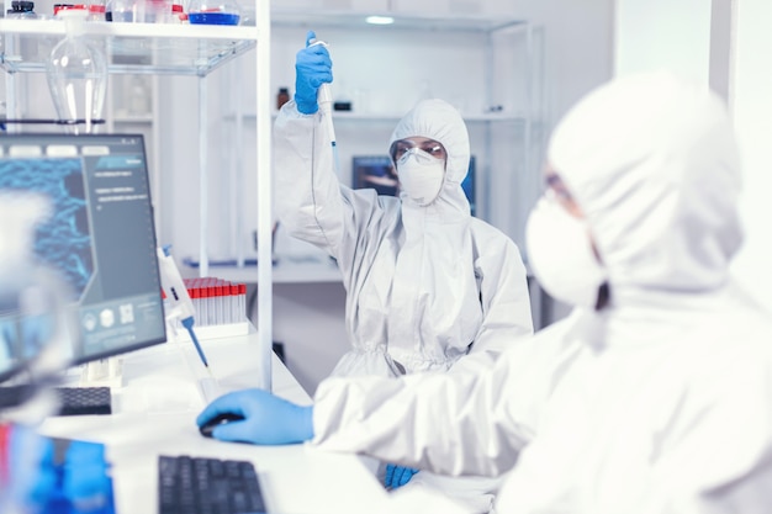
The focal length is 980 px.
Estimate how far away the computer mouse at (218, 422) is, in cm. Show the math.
Opposite edges: (202, 435), (237, 415)
Physical span ≈ 6.3 cm
Span in pixels = √((237 - 202)² + (435 - 415)²) = 40 px
Distance = focal length × physical span / span in pixels = 980 × 6.3 / 40 = 154.3 cm
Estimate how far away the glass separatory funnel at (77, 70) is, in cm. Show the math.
Opposite edges: (77, 8), (77, 132)
Physical span ≈ 23.1 cm
Span in pixels = 132 - 8 = 124 px
Distance = focal length × physical span / span in pixels = 980 × 23.1 / 124 = 182.6 cm
